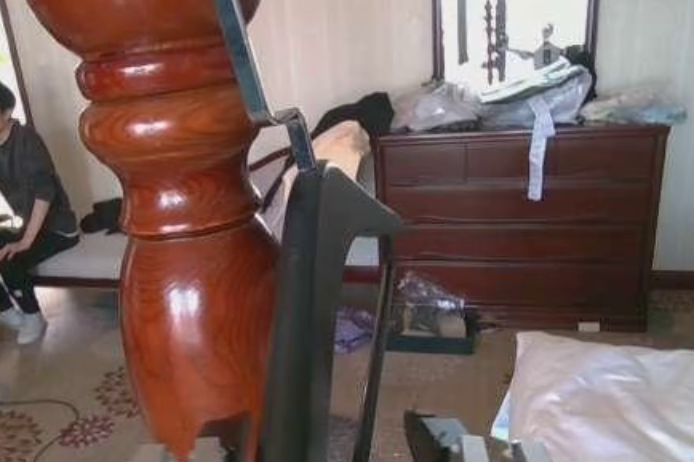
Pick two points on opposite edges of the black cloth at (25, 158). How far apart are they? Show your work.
Real size ≈ 37.2 cm
Edge pixels: (7, 200), (37, 133)
Apparent size = √((37 − 7)² + (200 − 133)²) = 73 px
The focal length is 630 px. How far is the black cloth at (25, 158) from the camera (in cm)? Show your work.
Depth = focal length × real size ÷ apparent size = 630 × 37.2 ÷ 73 = 321.0 cm
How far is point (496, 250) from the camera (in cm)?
283.0
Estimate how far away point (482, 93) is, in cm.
271.8
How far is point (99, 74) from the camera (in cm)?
23.3
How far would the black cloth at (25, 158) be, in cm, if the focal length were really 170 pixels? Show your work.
Depth = focal length × real size ÷ apparent size = 170 × 37.2 ÷ 73 = 86.6 cm
